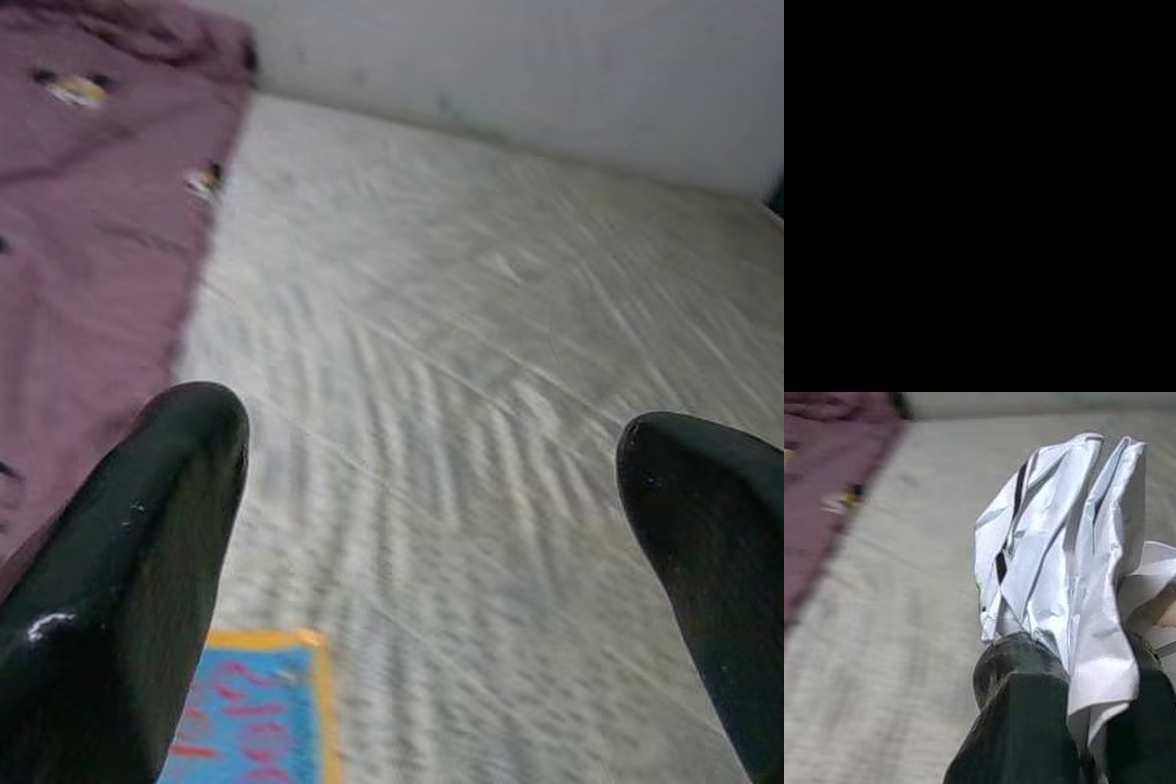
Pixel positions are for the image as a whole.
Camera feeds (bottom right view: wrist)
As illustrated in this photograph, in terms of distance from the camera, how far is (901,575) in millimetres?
809

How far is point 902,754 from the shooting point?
1.762ft

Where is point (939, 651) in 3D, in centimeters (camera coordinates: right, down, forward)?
(-5.0, 7.9, 66.1)

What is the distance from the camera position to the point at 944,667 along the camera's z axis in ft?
2.078

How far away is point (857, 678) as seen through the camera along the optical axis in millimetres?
637

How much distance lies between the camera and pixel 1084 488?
0.352ft

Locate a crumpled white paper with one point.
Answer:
[1132,593]

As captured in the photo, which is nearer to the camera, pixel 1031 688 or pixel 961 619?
pixel 1031 688

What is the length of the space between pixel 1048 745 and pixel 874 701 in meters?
0.568

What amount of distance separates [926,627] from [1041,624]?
1.996 feet

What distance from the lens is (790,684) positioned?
64.3 cm

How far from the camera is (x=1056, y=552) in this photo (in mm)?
106

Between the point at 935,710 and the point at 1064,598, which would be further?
the point at 935,710

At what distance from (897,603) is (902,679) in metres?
0.155

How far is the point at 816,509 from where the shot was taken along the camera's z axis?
95.2 centimetres

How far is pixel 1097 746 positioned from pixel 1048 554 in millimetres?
53

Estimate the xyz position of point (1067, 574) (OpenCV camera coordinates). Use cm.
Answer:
(1.7, -0.2, 10.2)

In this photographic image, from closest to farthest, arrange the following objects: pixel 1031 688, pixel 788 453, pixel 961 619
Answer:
pixel 1031 688 < pixel 961 619 < pixel 788 453
